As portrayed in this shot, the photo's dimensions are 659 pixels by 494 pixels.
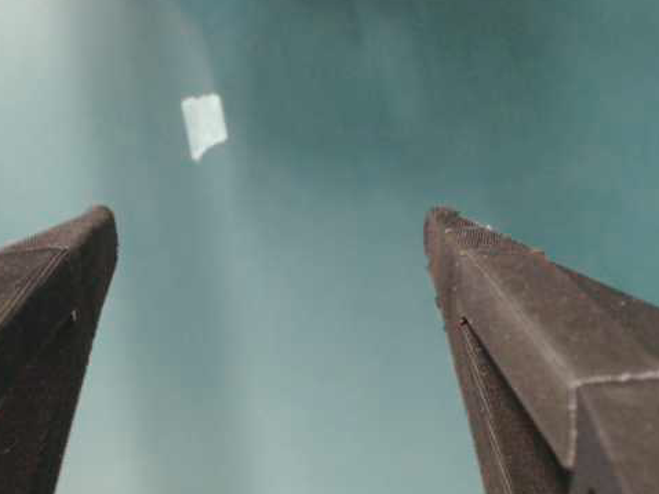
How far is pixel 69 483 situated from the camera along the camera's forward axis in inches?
10.69

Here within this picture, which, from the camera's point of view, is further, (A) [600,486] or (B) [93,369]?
(B) [93,369]

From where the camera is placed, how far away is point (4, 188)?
0.274 metres

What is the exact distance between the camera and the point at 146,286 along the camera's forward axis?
27.4cm

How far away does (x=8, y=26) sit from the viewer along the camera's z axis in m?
0.277

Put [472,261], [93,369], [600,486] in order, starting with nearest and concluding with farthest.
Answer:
[600,486] < [472,261] < [93,369]

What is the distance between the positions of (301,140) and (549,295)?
17.5 cm

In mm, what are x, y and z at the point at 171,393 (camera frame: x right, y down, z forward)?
(-48, 45, 273)

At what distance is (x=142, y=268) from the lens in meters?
0.274

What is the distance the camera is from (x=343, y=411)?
10.76 inches

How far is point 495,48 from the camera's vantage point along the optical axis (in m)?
0.280

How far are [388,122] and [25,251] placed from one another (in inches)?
6.61

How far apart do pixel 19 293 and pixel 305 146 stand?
0.174 metres

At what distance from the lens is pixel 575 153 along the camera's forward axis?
0.279 meters

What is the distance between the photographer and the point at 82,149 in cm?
27.6

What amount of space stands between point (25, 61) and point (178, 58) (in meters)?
0.047

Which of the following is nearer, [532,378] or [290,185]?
[532,378]

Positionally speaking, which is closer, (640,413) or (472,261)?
(640,413)

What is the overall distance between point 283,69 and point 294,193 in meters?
0.039

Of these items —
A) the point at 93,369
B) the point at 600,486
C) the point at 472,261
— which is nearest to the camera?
the point at 600,486

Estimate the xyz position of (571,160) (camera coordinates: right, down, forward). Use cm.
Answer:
(7.4, -2.7, 27.9)

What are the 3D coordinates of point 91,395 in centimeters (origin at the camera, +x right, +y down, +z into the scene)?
(-7.3, 4.5, 27.2)

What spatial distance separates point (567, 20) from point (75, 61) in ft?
0.503
